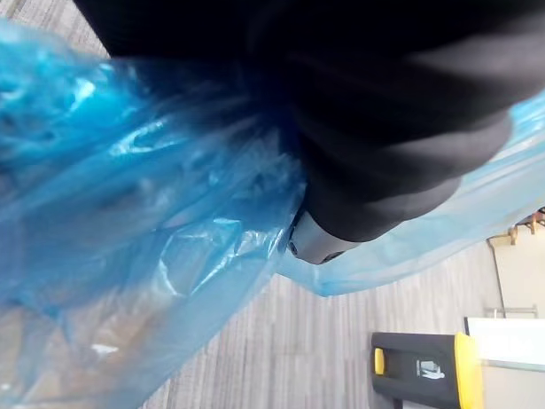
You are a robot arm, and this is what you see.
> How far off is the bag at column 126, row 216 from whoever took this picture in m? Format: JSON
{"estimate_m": 0.111}
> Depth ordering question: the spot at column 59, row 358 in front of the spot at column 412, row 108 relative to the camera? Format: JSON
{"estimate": false}
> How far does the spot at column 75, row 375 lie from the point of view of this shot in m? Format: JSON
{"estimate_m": 0.120}
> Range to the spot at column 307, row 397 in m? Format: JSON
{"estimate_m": 0.980}
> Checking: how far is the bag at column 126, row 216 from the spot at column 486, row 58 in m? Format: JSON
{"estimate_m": 0.120}
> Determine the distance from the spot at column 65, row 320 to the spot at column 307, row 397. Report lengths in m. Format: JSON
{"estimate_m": 1.120}
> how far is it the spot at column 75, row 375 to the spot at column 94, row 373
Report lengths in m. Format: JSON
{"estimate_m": 0.008}
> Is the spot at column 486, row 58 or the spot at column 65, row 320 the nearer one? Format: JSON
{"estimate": "spot at column 486, row 58"}
